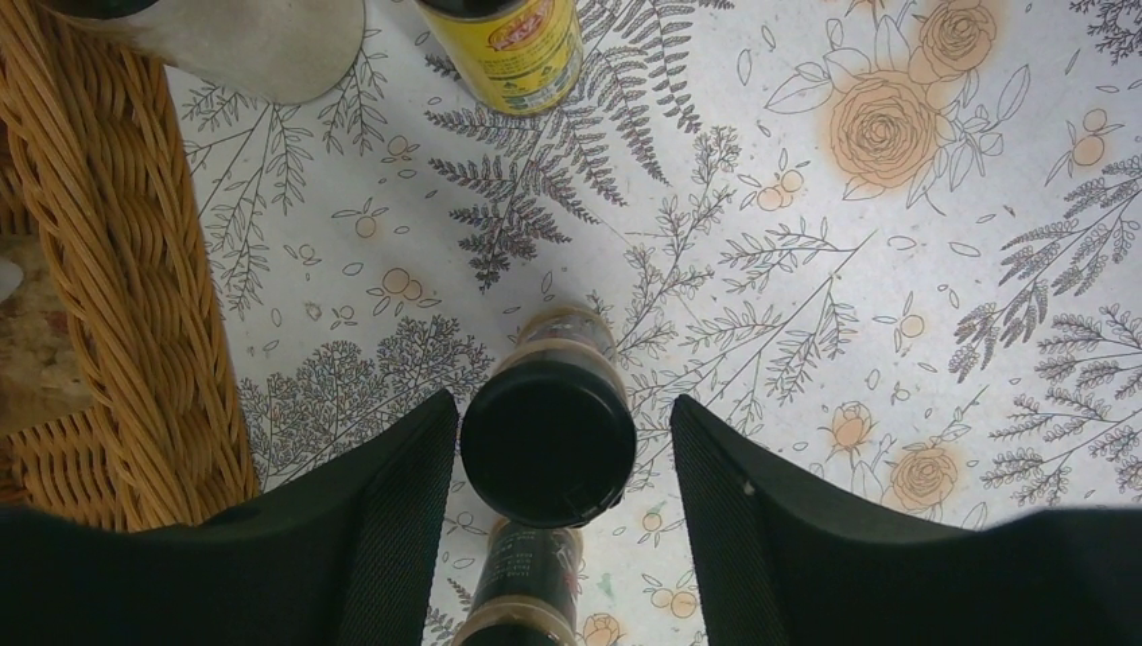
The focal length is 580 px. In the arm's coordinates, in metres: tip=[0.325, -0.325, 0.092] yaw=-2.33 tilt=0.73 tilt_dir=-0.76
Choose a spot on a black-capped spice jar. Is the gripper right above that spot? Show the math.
Black-capped spice jar: at (548, 446)
Going straight down, the gripper lands at: (565, 401)
Offset right in the picture: about -0.004 m
Offset up in the picture: about -0.005 m
Picture right, in the arm's axes = (cos(yaw), sin(yaw)) = (cos(-2.33), sin(-2.33)) = (-0.688, -0.725)
Picture up, in the arm's axes = (-sin(yaw), cos(yaw)) = (0.725, -0.688)
Move = offset right * picture right + offset up * picture up = -0.004 * (-0.688, -0.725) + (-0.005) * (0.725, -0.688) = (-0.001, 0.006) m
Target = tip + move = (0.325, -0.325) + (-0.001, 0.006) = (0.324, -0.319) m
Distance to move = sqrt((-0.001)^2 + 0.006^2) = 0.006 m
Lined up (within 0.02 m)? 0.006 < 0.02, so yes
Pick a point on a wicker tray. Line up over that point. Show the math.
Wicker tray: at (123, 269)
Going straight down, the gripper lands at: (565, 401)
Offset right in the picture: about -0.147 m
Offset up in the picture: about 0.033 m
Picture right, in the arm's axes = (cos(yaw), sin(yaw)) = (cos(-2.33), sin(-2.33)) = (-0.688, -0.725)
Picture up, in the arm's axes = (-sin(yaw), cos(yaw)) = (0.725, -0.688)
Move = offset right * picture right + offset up * picture up = -0.147 * (-0.688, -0.725) + 0.033 * (0.725, -0.688) = (0.125, 0.084) m
Target = tip + move = (0.325, -0.325) + (0.125, 0.084) = (0.450, -0.241) m
Distance to move = sqrt(0.125^2 + 0.084^2) = 0.151 m
Lined up already (within 0.02 m)? 0.151 >= 0.02, so no
